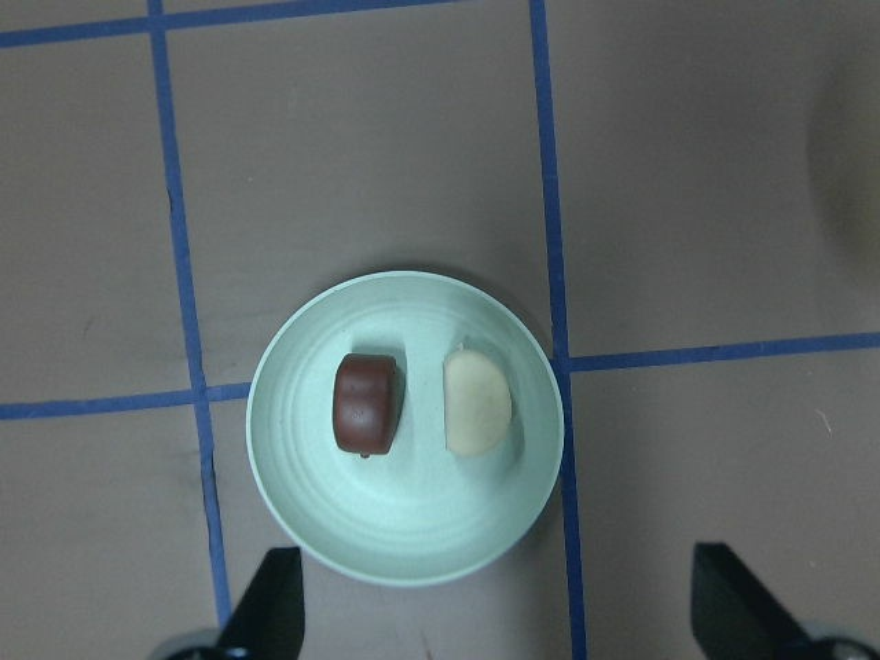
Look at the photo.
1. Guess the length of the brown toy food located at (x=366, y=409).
Approx. 0.064 meters.
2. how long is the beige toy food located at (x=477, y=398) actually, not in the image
Approx. 0.064 meters.
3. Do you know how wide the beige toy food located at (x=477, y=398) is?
Approx. 0.041 meters.
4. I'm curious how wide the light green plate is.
Approx. 0.200 meters.
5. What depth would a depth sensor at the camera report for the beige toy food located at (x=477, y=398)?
Approx. 0.389 meters.
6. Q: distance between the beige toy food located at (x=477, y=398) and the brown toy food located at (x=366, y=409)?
Approx. 0.068 meters.
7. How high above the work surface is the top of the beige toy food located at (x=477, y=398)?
Approx. 0.042 meters.
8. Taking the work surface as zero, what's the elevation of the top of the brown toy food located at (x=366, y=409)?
Approx. 0.043 meters.
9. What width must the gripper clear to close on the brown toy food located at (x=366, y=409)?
Approx. 0.041 meters.
